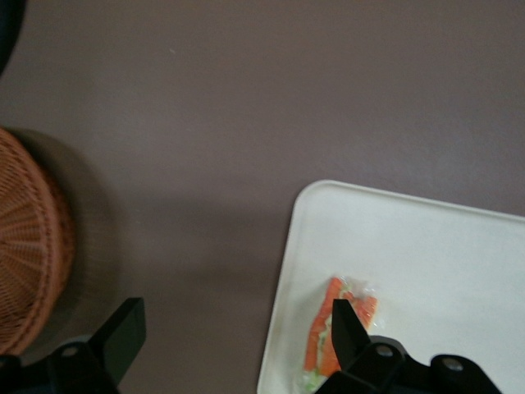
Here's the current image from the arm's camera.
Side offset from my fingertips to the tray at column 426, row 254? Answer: 6.9 inches to the right
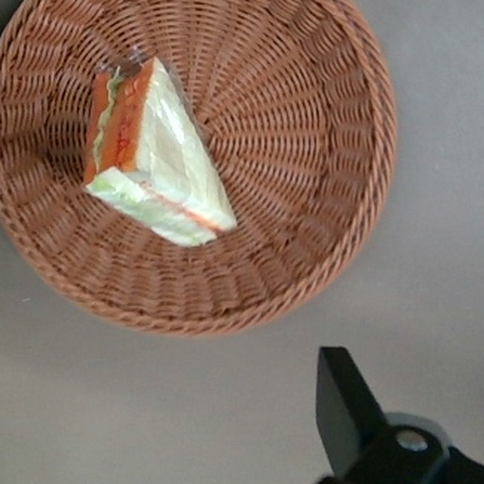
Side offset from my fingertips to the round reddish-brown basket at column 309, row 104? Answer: 3.9 inches to the right
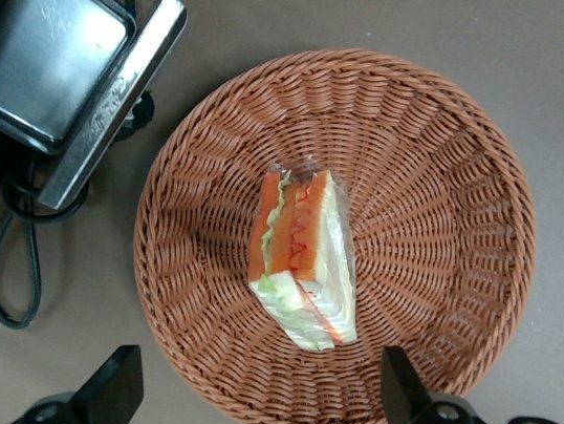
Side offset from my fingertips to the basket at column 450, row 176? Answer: 5.4 inches to the right
